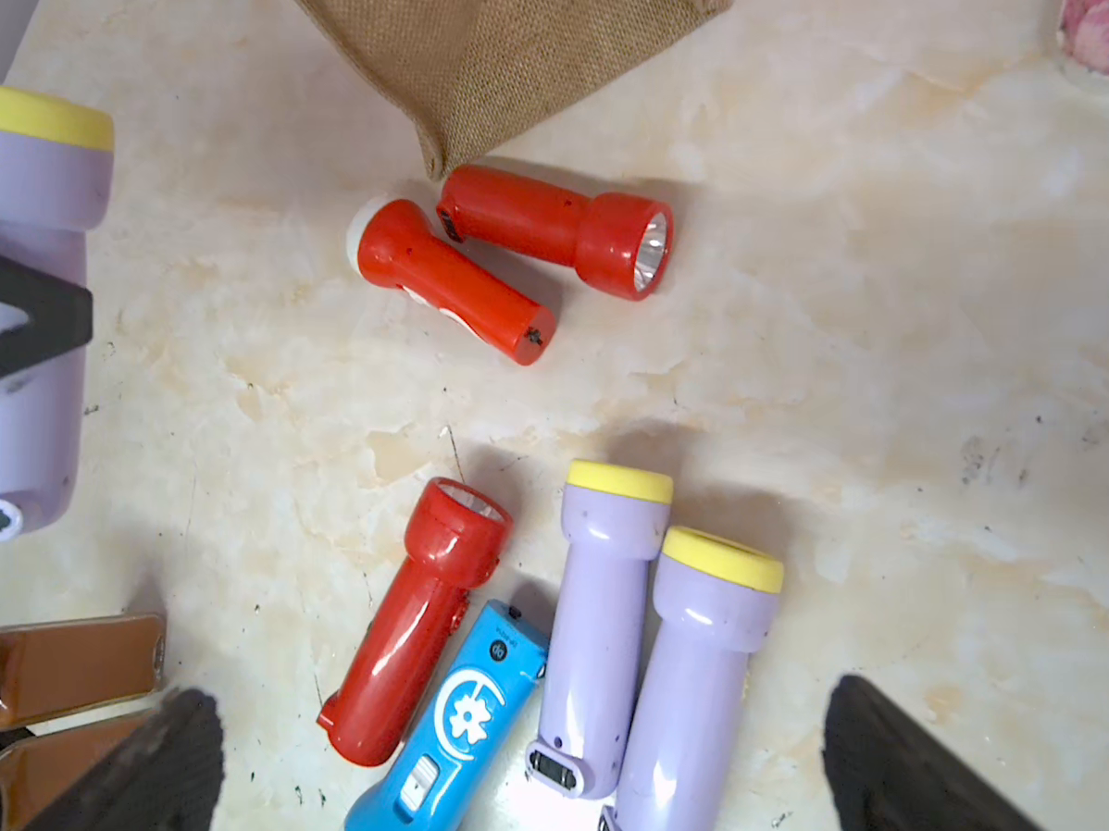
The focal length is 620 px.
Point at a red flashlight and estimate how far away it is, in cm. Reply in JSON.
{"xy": [461, 529], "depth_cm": 27.3}
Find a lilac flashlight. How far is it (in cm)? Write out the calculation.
Position in the image: (615, 502)
Edges: (554, 625), (640, 638)
Span in pixels = √((640 − 554)² + (638 − 625)²) = 87 px
True span ≈ 3.5 cm
Depth = focal length × true span ÷ span in pixels = 620 × 3.5 ÷ 87 = 24.9 cm
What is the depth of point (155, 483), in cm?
40.6
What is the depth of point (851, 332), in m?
0.277
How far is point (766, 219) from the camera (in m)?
0.304
